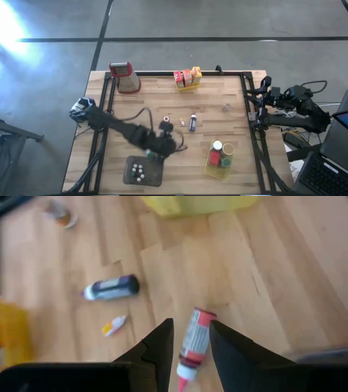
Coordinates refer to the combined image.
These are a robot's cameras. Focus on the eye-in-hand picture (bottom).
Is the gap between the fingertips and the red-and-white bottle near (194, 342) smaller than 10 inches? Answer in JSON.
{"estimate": true}
